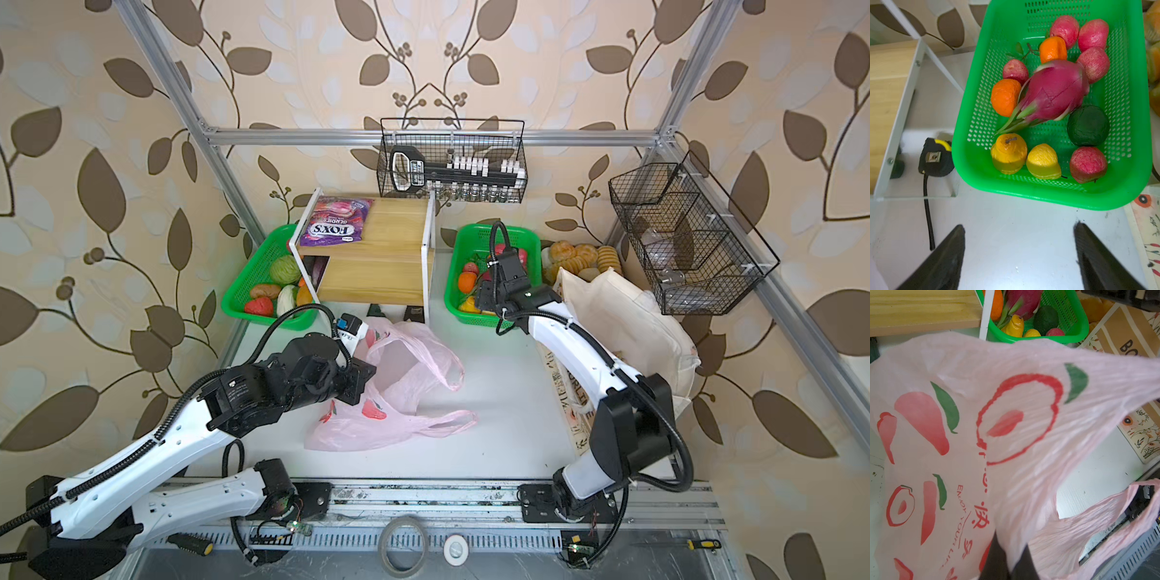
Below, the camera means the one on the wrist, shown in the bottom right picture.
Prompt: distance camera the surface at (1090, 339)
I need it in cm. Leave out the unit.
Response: 43.5

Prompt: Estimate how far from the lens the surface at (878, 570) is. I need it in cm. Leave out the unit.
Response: 23.8

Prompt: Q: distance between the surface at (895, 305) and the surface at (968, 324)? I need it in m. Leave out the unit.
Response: 0.087

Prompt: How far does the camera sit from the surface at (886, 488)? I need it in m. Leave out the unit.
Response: 0.262

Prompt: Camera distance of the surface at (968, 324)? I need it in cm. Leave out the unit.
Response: 22.1

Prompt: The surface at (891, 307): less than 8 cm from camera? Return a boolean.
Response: false

